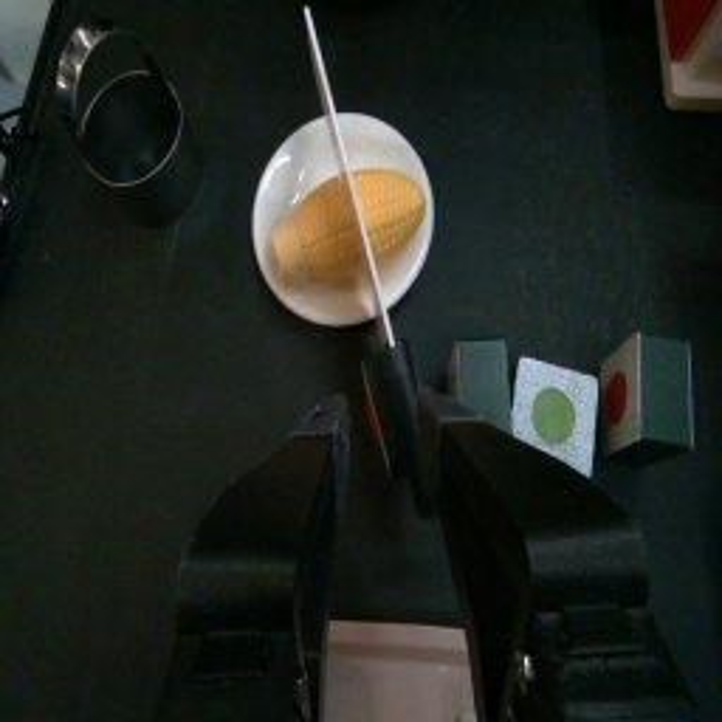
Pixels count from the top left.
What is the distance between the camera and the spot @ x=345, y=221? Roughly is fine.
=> Approximately 22 centimeters.
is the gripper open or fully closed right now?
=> Partly open
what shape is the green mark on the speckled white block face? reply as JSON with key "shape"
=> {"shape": "circle"}
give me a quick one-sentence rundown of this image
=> A gripper reaches over a dark surface toward a black-handled knife lying across a white plate with a yellow corn cob, with a dark container at upper left and some small blocks to the right.
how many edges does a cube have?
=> 12 edges
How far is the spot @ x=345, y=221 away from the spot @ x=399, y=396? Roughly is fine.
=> My estimate is 7 centimeters.
